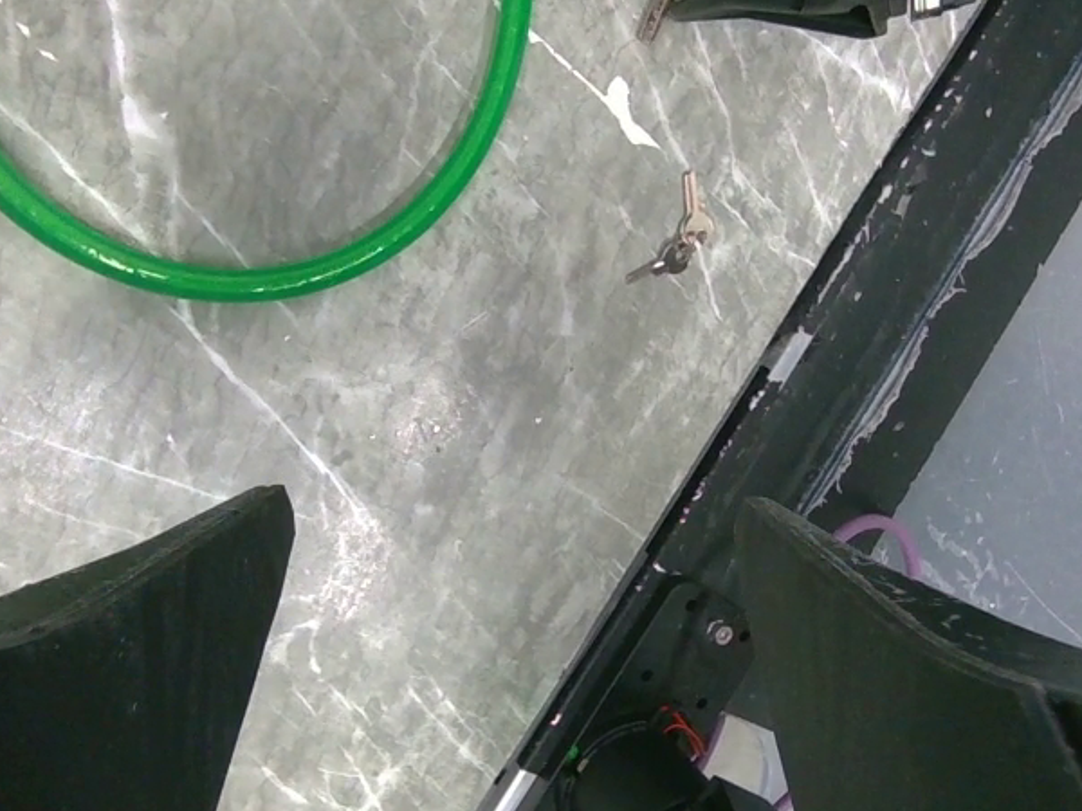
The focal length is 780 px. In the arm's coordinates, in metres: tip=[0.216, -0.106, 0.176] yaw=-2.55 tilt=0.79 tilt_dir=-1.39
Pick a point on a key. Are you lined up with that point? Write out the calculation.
Key: pixel (644, 31)
Where the gripper would land if lowered vertically: (370, 390)
Gap right in the picture ~ 0.113 m
Gap up in the picture ~ 0.142 m
Picture right, in the arm's axes = (cos(yaw), sin(yaw)) = (cos(-2.55), sin(-2.55)) = (-0.830, -0.558)
Picture up, in the arm's axes = (-sin(yaw), cos(yaw)) = (0.558, -0.830)
Move = gap right * picture right + gap up * picture up = 0.113 * (-0.830, -0.558) + 0.142 * (0.558, -0.830) = (-0.015, -0.181) m
New position = tip + move = (0.216, -0.106) + (-0.015, -0.181) = (0.201, -0.287) m
Distance to move = sqrt((-0.015)**2 + (-0.181)**2) = 0.182 m
Lined up (within 0.02 m)? 0.182 >= 0.02, so no
